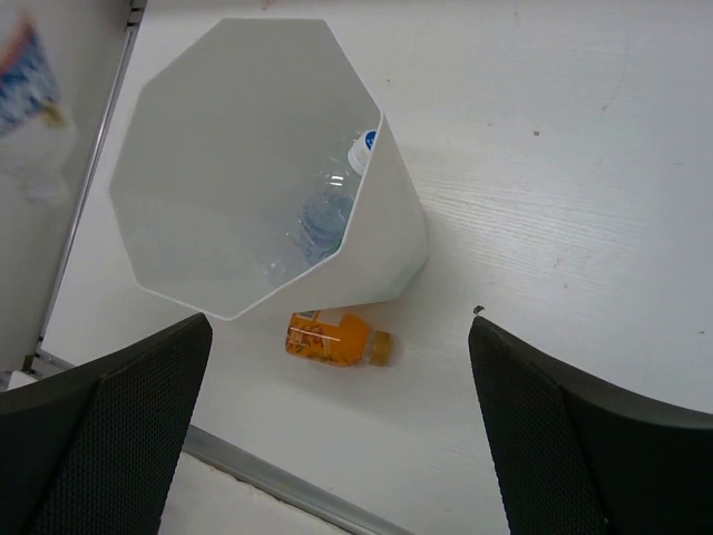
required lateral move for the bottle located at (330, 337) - left
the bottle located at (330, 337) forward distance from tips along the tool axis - 17.5 centimetres
